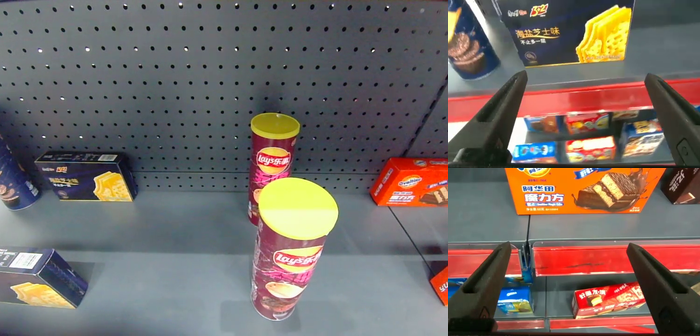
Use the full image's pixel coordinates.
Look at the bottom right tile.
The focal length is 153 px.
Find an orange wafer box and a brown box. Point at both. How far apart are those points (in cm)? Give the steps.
Orange wafer box: pixel (583, 189), depth: about 18.7 cm
Brown box: pixel (688, 185), depth: about 20.7 cm
Offset in the image plane: about 14.7 cm
Depth offset = 20.7 - 18.7 = 2.0 cm
Total distance = sqrt(offset in the image plane^2 + depth offset^2) = sqrt(14.7^2 + 2.0^2) = 14.8 cm
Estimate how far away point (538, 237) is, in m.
0.191
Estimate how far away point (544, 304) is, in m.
0.545
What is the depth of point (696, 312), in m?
0.065
